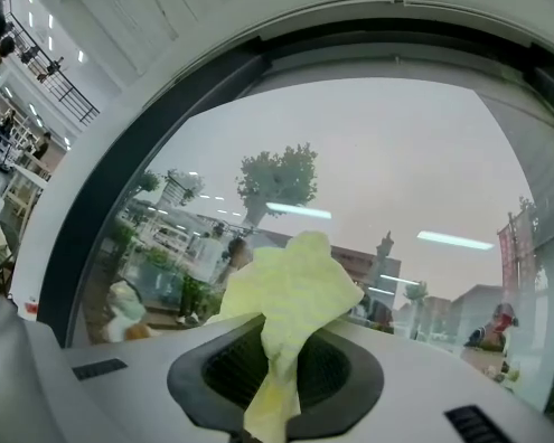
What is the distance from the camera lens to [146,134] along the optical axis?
18.74 inches

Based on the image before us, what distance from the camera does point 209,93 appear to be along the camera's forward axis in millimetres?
640

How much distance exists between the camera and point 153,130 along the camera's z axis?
49.5 centimetres

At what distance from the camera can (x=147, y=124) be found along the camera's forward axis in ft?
1.537

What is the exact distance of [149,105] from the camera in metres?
0.455

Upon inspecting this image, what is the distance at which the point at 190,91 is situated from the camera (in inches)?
22.29

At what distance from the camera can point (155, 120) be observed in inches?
19.19

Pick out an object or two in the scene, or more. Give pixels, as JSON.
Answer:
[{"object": "cloth", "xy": [291, 290]}]

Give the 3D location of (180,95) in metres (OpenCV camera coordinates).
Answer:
(-0.385, -0.499, 0.537)

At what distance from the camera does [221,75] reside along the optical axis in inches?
25.89
